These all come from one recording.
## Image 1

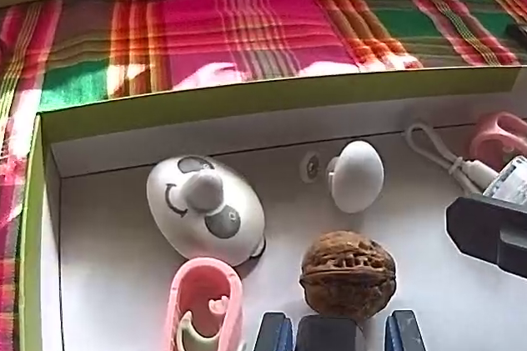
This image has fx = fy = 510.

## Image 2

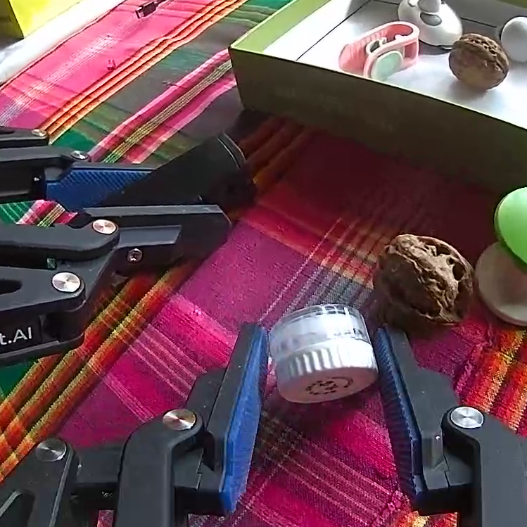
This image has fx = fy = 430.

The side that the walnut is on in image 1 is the right.
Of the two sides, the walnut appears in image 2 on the right.
